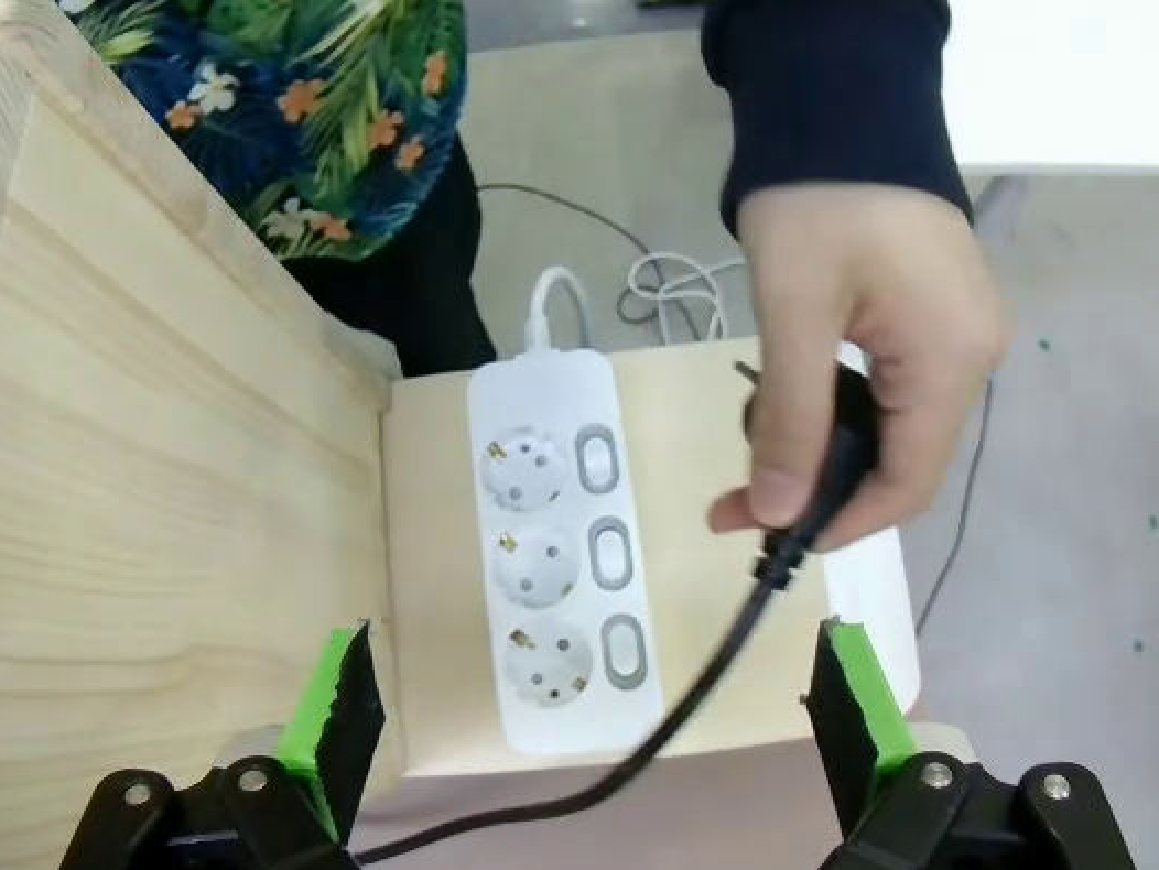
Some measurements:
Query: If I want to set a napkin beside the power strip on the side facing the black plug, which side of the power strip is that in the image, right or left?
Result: right
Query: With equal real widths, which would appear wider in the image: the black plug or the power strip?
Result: the black plug
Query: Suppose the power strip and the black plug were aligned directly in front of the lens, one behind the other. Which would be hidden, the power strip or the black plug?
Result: the power strip
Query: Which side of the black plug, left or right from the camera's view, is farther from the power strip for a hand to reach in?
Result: right
